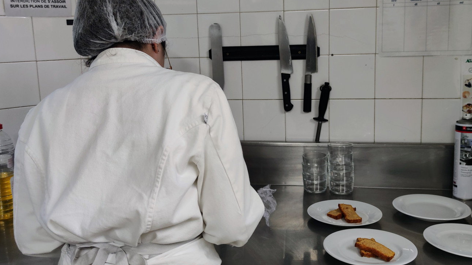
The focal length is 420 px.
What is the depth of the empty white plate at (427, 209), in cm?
134.1
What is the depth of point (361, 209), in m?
1.31
